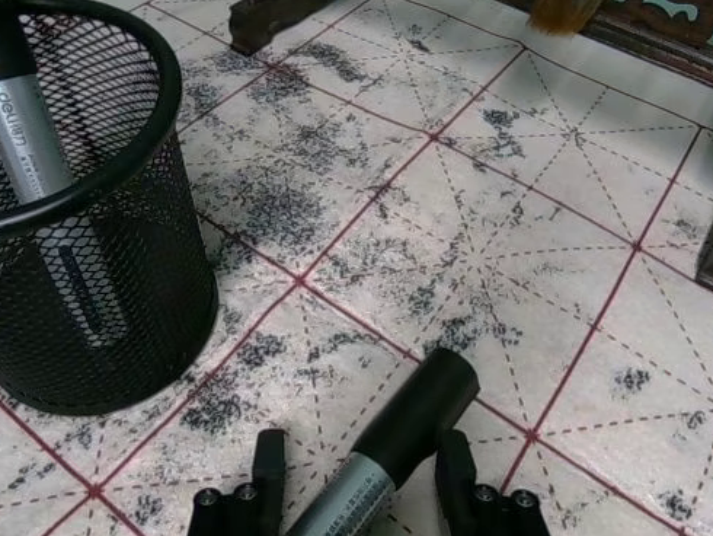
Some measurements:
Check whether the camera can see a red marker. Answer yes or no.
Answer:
No.
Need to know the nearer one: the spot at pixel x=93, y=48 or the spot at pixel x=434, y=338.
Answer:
The spot at pixel x=93, y=48.
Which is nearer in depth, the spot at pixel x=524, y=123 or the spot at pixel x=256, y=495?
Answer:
The spot at pixel x=256, y=495.
